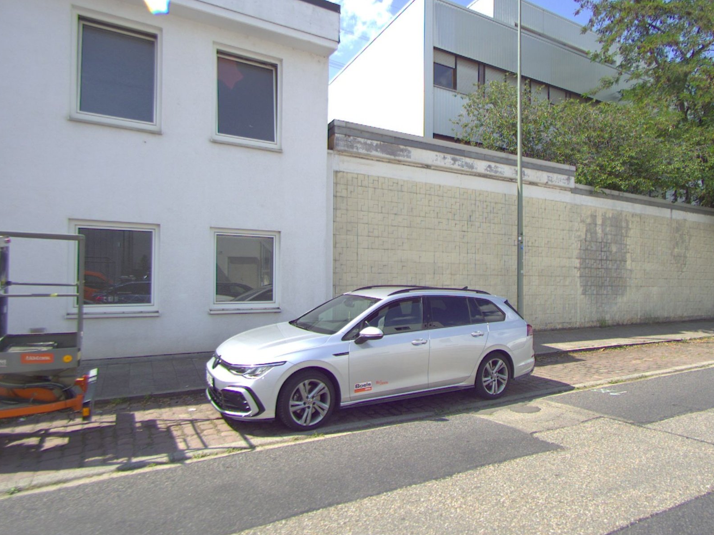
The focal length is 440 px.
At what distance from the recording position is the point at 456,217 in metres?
10.5

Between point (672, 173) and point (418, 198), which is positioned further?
point (672, 173)

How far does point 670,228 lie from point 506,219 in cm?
786

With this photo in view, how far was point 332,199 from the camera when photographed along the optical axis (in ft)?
29.8

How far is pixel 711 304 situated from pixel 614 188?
22.8ft

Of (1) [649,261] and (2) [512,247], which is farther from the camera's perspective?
(1) [649,261]

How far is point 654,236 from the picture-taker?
14372mm

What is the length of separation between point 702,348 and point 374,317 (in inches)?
339

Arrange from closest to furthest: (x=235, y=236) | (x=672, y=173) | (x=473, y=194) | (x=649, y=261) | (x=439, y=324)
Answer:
(x=439, y=324) < (x=235, y=236) < (x=473, y=194) < (x=672, y=173) < (x=649, y=261)

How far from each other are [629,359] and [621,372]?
1408 mm

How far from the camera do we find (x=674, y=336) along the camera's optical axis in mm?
11535

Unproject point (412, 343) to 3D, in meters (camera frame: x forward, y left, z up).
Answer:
(5.28, -0.68, -0.88)

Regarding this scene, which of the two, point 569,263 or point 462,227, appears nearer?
point 462,227

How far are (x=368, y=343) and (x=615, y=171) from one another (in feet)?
39.2

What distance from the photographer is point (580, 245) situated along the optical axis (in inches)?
496

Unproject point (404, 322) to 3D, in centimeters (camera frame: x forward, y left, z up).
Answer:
(597, -66, -71)

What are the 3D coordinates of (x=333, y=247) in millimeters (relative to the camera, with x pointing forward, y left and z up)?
(9033, 455, 384)

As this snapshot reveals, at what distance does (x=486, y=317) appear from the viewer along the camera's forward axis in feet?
20.0

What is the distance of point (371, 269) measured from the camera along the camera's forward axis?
9425 millimetres

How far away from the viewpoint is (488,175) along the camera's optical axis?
11.0 m

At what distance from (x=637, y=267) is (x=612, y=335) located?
13.8 feet

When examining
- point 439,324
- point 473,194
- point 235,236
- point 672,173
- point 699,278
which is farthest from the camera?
point 699,278

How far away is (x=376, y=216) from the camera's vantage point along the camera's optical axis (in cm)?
950
